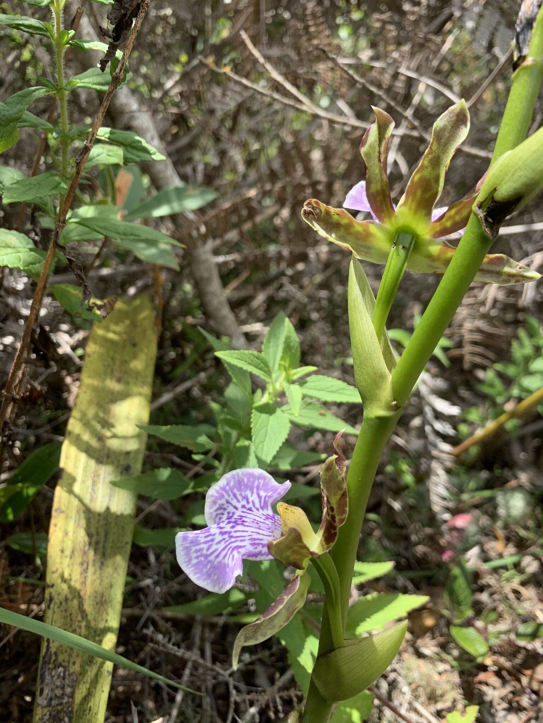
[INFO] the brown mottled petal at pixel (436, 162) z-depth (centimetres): 19.5
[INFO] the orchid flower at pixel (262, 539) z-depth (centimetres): 19.2
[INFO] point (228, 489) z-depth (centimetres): 19.0
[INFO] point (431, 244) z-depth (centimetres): 20.4
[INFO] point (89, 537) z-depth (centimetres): 26.5
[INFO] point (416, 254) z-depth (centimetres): 20.7
